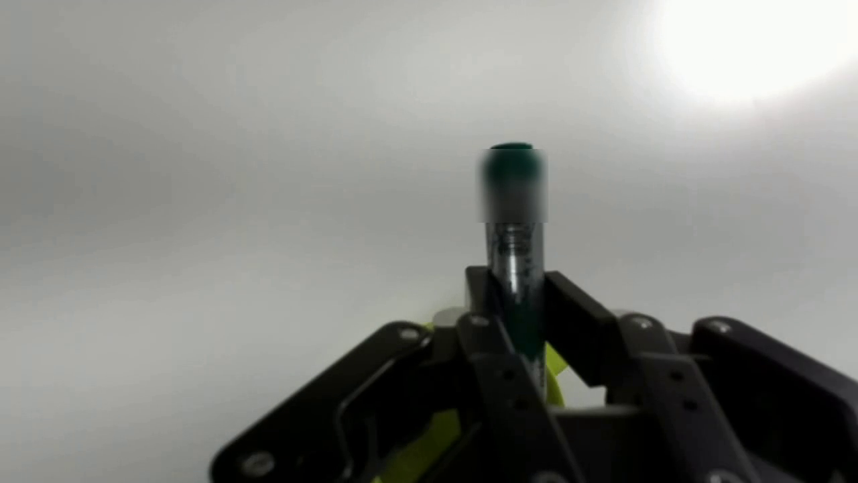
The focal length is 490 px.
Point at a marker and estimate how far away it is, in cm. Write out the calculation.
Location: (513, 247)
Opposite edges: (489, 267), (544, 267)
Size in the image = 544 - 489 = 55 px
Actual size ≈ 1.7 cm
Depth = focal length · actual size / size in the image = 490 · 1.7 / 55 = 15.1 cm
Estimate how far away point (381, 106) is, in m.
0.32
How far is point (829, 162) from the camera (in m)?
0.46
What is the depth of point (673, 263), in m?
0.37
